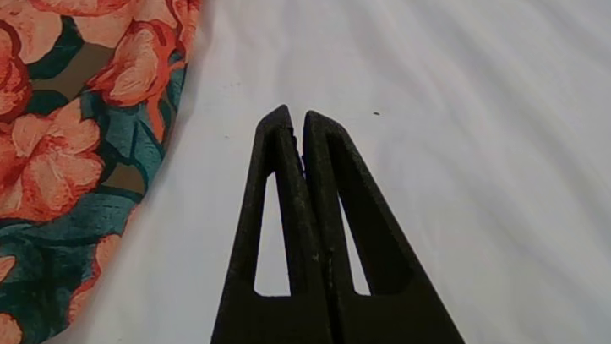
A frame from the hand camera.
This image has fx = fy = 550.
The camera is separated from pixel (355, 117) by 342 mm.
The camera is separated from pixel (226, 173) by 318 mm.
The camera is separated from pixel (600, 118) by 342 mm.
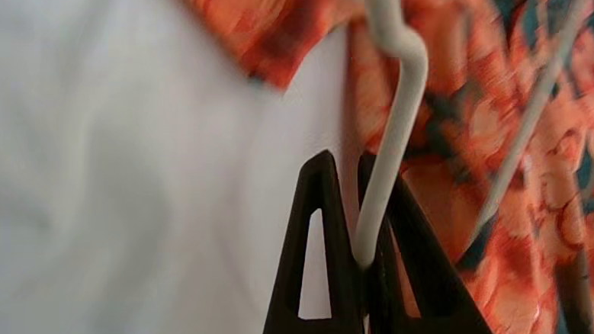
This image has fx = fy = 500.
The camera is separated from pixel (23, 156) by 135 mm.
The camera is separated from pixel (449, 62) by 247 mm.
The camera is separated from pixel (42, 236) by 137 mm.
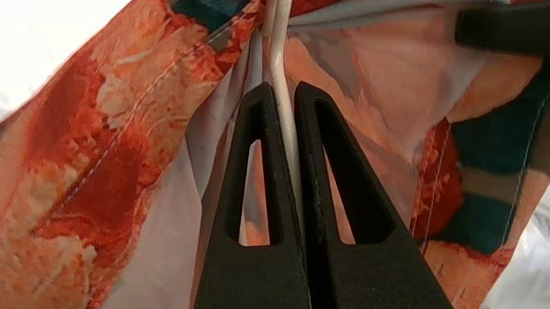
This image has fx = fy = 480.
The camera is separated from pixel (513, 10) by 124 mm.
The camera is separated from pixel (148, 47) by 117 mm.
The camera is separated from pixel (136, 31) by 118 mm.
